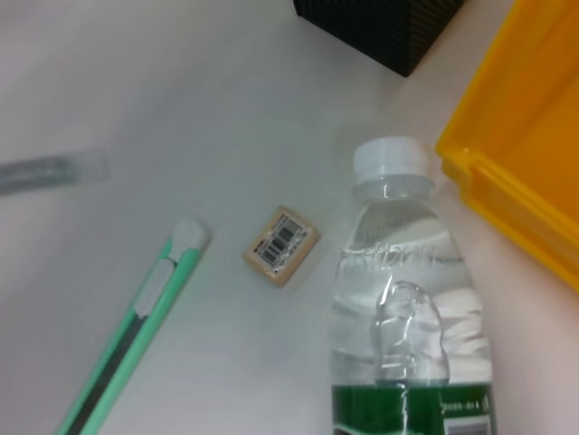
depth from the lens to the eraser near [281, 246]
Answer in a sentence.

The eraser near [281, 246] appears at a camera distance of 0.251 m.

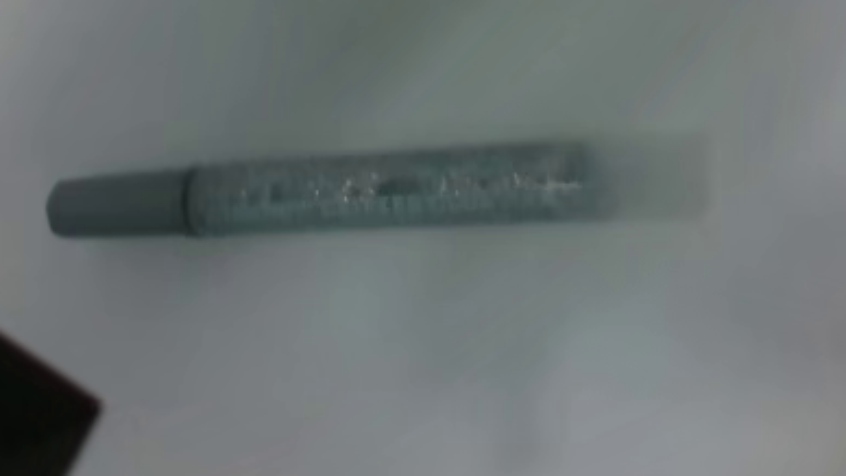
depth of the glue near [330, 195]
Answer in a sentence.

The glue near [330, 195] appears at a camera distance of 0.245 m.

